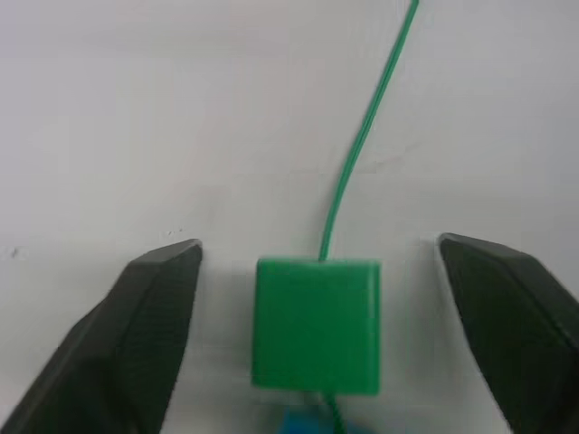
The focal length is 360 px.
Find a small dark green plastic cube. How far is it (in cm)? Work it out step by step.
Pixel: (317, 324)
Endpoints: (315, 391), (319, 262)
Apparent size = sqrt((319 - 315)^2 + (391 - 262)^2) = 129 px
Actual size: about 2.8 cm
Distance = focal length * actual size / apparent size = 360 * 2.8 / 129 = 7.8 cm
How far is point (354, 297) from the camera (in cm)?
8.0
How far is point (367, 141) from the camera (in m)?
0.120
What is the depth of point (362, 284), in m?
0.079
